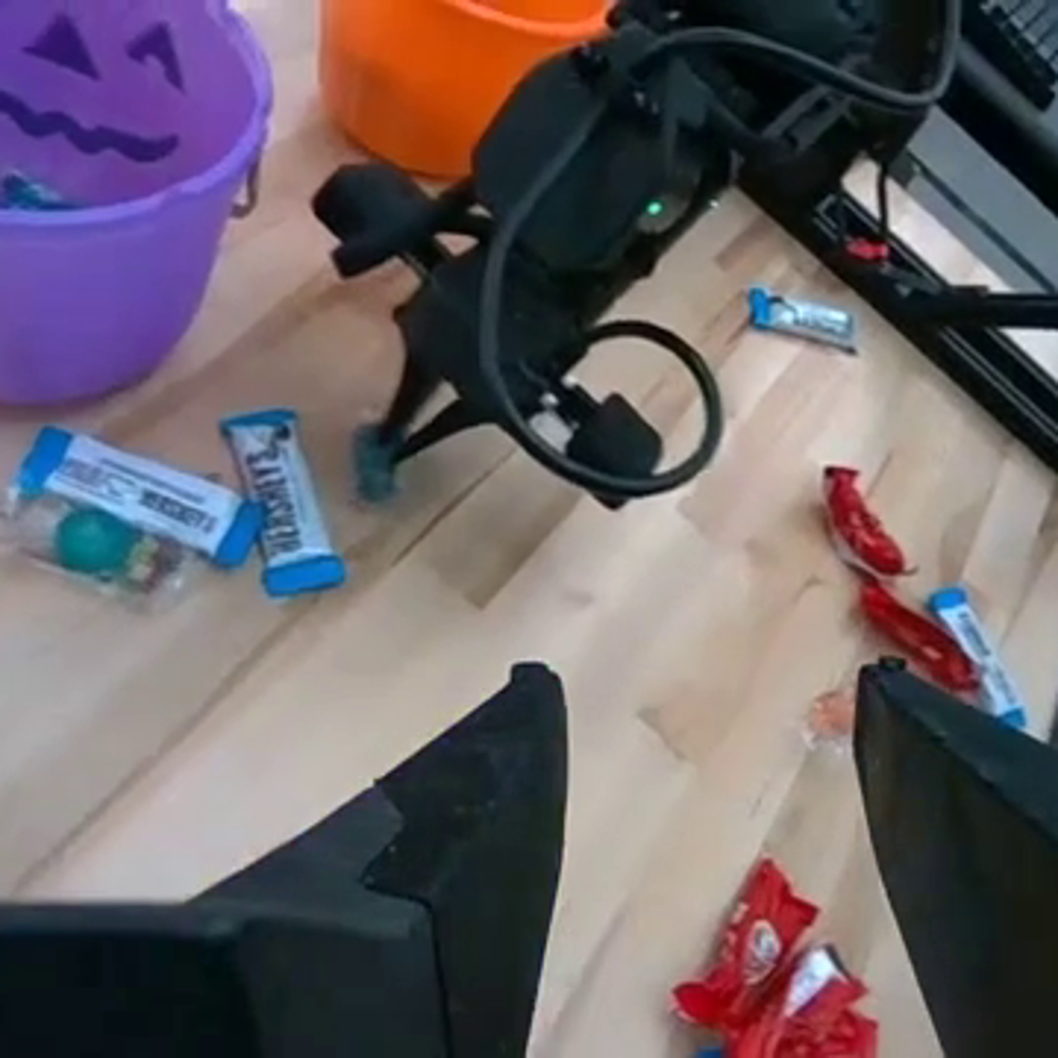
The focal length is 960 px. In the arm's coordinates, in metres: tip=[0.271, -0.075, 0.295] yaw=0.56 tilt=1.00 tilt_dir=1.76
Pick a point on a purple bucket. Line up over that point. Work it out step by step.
Purple bucket: at (10, 307)
Going straight down, the gripper lands at: (232, 985)
Error right in the image ≈ -0.130 m
Error up in the image ≈ 0.196 m
Image right, in the arm's axes = (cos(yaw), sin(yaw)) = (cos(0.56), sin(0.56)) = (0.847, 0.531)
Image up, in the arm's axes = (-sin(yaw), cos(yaw)) = (-0.531, 0.847)
Move = error right × image right + error up × image up = -0.130 × (0.847, 0.531) + 0.196 × (-0.531, 0.847) = (-0.214, 0.097) m
Goal = tip + move = (0.271, -0.075) + (-0.214, 0.097) = (0.057, 0.022) m
Length of the move = √((-0.214)² + 0.097²) = 0.235 m
Lined up before moving (within 0.02 m)? 0.235 ≥ 0.02, so no
